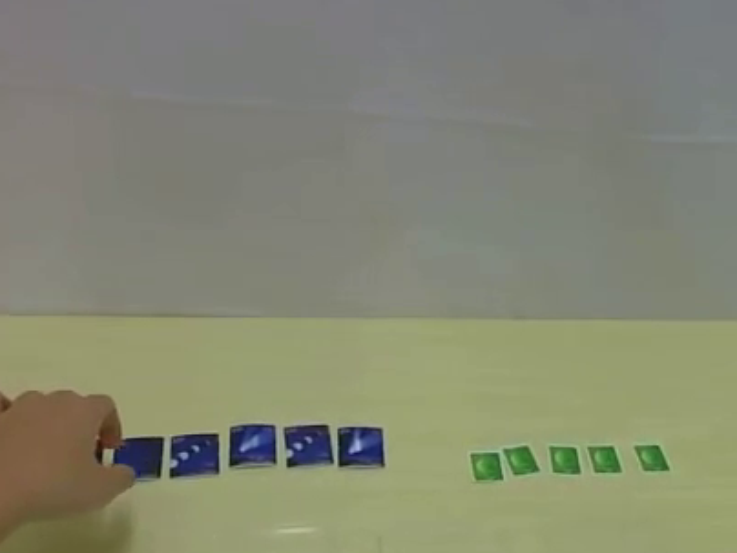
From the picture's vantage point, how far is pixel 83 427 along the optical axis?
498mm

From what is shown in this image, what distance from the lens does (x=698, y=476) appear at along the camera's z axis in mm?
610

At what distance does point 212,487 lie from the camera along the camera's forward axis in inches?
23.11

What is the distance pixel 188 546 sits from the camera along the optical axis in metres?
0.55

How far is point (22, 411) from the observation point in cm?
50.0
